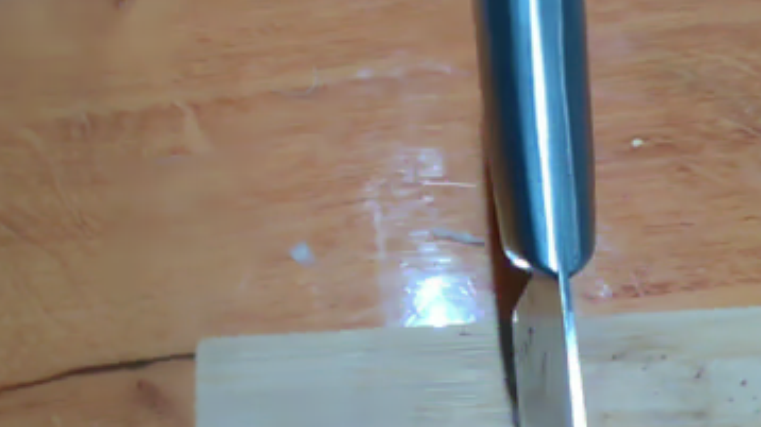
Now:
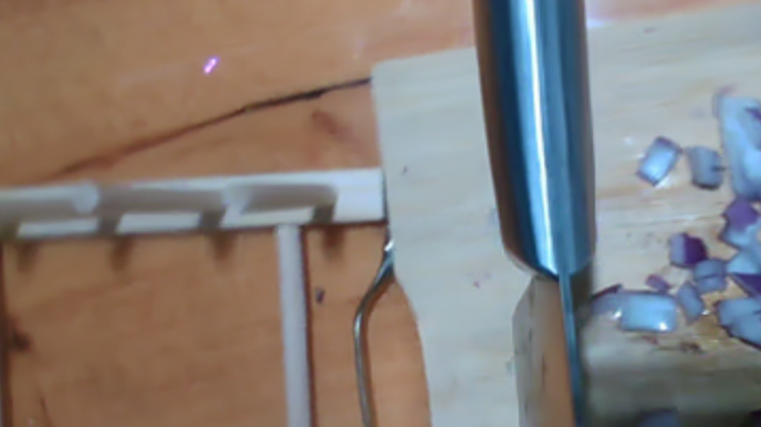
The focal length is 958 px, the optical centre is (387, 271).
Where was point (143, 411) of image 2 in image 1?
out of view
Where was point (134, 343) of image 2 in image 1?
out of view
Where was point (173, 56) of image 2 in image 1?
[5, 314]
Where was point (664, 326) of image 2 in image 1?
out of view
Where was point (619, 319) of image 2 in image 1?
out of view
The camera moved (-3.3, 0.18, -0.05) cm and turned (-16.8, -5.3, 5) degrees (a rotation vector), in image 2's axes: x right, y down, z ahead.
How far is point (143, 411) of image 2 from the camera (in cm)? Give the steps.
Same point in image 1: out of view, so can't triangulate
Depth ≈ 39.3 cm
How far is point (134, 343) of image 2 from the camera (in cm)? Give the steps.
Same point in image 1: out of view, so can't triangulate
Depth ≈ 39.3 cm
